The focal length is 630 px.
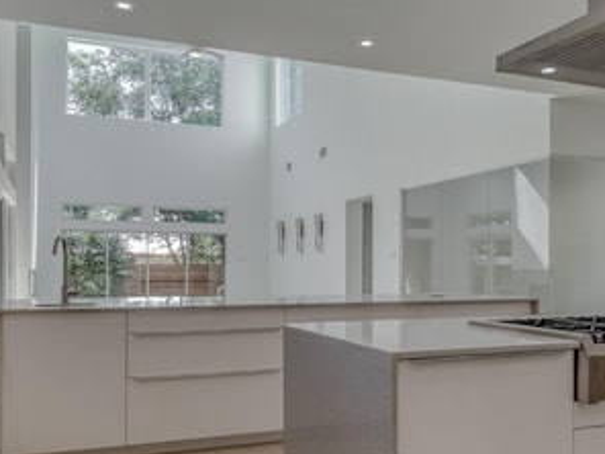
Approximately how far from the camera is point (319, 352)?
2072 mm

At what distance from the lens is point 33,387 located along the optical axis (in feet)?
10.5

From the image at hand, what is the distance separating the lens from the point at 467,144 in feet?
22.1

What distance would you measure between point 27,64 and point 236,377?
23.2 ft

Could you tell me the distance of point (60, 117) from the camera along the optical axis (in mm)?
10656

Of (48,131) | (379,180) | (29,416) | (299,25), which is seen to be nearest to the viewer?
(29,416)

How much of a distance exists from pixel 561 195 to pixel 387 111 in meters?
2.66

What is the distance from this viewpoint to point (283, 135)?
11.2 meters

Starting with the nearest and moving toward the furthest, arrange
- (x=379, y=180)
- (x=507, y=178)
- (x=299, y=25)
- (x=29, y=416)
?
(x=29, y=416) < (x=299, y=25) < (x=507, y=178) < (x=379, y=180)

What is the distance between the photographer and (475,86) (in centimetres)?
665

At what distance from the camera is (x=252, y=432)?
362cm

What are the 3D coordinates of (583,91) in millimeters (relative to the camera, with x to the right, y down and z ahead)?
(2583, -1233, 5864)

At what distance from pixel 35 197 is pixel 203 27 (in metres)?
6.62

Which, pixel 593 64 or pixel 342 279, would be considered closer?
pixel 593 64

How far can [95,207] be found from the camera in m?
10.8

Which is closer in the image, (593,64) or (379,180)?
(593,64)

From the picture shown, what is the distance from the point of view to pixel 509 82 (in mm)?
5794

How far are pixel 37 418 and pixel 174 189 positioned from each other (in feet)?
27.1

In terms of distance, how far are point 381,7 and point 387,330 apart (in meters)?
2.68

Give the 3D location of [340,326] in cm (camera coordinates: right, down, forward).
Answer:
(14, 36, 228)

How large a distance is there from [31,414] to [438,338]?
2299 mm

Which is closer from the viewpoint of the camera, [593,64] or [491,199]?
[593,64]

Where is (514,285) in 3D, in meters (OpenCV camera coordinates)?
(2.17, 0.61, 6.40)
